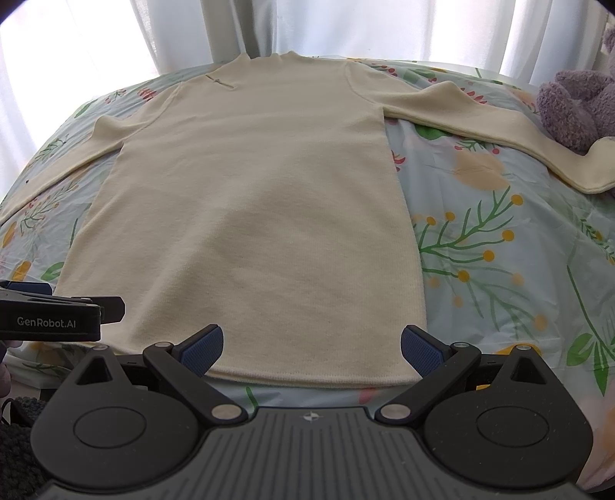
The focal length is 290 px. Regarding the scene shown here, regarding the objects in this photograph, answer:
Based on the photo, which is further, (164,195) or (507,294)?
(164,195)

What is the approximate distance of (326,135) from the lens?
12.42 inches

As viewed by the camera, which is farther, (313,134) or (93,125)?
(93,125)

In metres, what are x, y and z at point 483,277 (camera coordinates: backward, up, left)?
(-0.212, -0.013, -0.145)

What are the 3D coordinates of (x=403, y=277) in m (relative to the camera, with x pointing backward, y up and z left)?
(-0.220, -0.013, -0.073)

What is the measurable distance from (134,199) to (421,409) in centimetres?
35.3

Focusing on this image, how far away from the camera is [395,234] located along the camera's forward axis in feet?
0.79

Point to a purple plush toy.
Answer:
(572, 107)

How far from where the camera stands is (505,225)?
22.8 cm

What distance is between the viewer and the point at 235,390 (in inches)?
7.40

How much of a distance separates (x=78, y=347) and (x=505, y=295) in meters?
0.38

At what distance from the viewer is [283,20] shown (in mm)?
448

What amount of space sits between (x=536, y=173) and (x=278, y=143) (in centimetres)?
31.7

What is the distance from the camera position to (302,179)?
279 mm

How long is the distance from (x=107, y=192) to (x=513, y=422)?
0.43 meters

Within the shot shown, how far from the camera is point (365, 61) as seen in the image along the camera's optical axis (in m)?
0.45

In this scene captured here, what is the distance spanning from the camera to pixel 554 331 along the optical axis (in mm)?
169

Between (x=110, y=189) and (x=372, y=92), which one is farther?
(x=372, y=92)

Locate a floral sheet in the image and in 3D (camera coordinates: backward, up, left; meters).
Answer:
(499, 269), at (-0.211, -0.007, -0.162)
